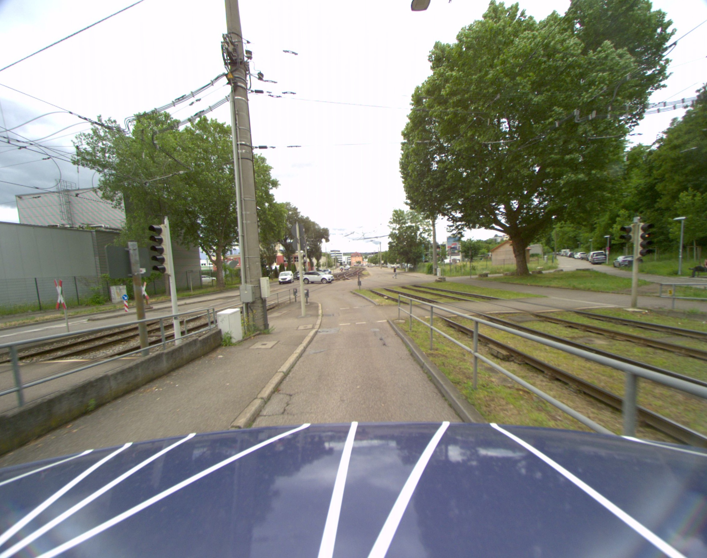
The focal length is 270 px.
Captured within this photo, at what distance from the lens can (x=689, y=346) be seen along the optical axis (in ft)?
20.3

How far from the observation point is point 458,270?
39.0 metres

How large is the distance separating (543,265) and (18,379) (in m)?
46.5

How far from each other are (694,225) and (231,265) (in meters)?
59.1

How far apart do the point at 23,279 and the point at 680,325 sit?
39179 mm

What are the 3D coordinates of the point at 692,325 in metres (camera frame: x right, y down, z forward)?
(9.70, 1.34, 7.63)

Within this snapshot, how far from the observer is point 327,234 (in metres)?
75.8

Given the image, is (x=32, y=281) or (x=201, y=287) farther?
(x=201, y=287)

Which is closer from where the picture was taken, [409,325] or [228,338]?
[228,338]

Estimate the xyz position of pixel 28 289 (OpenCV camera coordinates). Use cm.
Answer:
(-2684, 93, 2255)

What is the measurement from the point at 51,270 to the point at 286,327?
27764 mm

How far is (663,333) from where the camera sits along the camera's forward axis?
284 inches

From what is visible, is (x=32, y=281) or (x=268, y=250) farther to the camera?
(x=268, y=250)

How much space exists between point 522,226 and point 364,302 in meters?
19.9

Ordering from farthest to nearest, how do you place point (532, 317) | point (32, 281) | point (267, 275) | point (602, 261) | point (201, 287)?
point (267, 275) > point (602, 261) > point (201, 287) > point (32, 281) > point (532, 317)

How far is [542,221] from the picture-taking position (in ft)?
76.1

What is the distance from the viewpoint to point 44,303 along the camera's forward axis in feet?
73.0

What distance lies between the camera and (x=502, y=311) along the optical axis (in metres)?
10.7

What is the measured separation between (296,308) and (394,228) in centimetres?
4724

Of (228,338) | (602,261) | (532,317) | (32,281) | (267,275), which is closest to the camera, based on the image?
(228,338)

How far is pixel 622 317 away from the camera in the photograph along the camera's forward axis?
894 cm

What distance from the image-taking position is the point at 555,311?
10.3 metres

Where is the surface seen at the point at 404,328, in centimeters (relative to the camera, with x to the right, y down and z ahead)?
(164, 160, 855)
